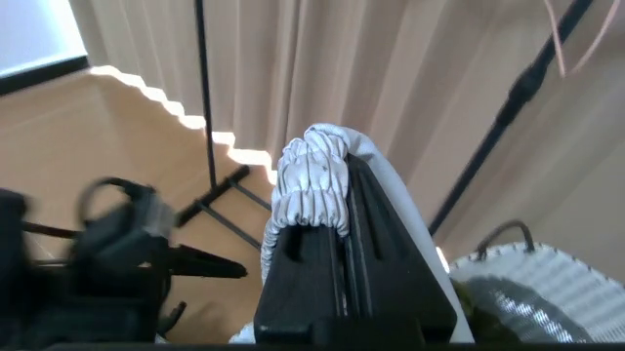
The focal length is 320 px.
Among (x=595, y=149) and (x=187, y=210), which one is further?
(x=187, y=210)

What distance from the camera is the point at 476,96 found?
2.509 ft

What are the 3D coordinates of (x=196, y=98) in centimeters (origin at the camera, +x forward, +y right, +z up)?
(128.0, -46.5, 31.3)

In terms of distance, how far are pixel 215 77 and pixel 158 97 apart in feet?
1.362

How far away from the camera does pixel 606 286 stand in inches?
25.41

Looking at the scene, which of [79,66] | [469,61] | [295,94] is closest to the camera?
[469,61]

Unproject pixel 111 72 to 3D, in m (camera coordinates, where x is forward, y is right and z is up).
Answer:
(1.446, -0.923, 0.478)

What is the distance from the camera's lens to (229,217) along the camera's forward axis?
112.4cm

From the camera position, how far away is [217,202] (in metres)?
1.159

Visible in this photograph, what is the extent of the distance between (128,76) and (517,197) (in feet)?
5.146

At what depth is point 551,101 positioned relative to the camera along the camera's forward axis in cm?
70.8

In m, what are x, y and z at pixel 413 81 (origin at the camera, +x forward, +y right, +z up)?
(0.817, 0.264, 0.245)

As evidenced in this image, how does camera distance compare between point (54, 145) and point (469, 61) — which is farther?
point (54, 145)

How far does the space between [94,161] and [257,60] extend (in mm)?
780

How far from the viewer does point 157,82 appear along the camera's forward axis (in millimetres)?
1318

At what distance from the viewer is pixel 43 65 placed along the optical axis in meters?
1.533

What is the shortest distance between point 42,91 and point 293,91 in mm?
1297

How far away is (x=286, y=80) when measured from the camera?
991mm

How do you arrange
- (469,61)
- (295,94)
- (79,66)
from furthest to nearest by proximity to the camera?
(79,66) → (295,94) → (469,61)

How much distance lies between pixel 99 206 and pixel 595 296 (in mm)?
1439

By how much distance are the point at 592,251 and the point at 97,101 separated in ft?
6.081

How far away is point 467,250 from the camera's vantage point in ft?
3.531

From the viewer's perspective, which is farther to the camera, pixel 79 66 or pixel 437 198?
pixel 79 66
